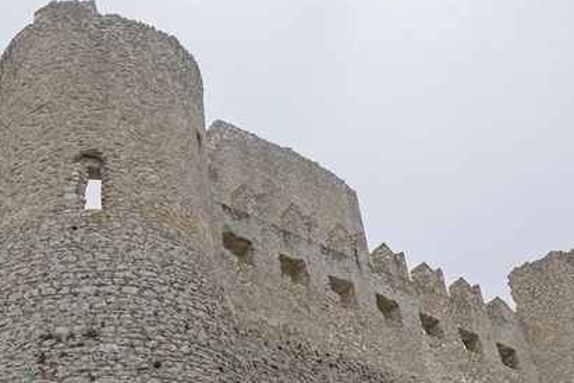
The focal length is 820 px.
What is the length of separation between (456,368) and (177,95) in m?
8.74

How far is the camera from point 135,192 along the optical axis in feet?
39.2

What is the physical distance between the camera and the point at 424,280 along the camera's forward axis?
19.8 m

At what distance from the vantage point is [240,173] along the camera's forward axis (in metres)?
19.8

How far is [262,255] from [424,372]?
432 centimetres

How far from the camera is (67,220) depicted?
11387 mm

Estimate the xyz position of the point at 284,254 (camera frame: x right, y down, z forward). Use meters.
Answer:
(-0.04, 1.25, 16.23)

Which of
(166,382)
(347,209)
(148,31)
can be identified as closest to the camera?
(166,382)

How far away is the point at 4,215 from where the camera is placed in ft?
38.6

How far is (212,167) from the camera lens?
18.9 m

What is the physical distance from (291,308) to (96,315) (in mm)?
5499

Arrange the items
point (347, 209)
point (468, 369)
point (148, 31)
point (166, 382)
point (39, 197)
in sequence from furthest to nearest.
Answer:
point (347, 209) → point (468, 369) → point (148, 31) → point (39, 197) → point (166, 382)

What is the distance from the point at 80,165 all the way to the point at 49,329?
3.06 m

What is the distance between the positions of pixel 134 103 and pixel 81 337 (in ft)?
15.2

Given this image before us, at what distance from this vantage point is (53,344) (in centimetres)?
962

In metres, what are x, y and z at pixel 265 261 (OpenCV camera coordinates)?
(-0.41, 1.33, 15.54)

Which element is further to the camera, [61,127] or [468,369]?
[468,369]

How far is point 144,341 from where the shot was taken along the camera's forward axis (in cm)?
992

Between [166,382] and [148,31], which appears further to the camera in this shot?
[148,31]

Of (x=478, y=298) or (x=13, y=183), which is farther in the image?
(x=478, y=298)

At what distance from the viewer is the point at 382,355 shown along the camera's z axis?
1605cm

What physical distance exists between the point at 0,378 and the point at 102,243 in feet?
7.91

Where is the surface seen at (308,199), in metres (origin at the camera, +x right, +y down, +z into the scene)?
(0.57, 0.22, 21.53)
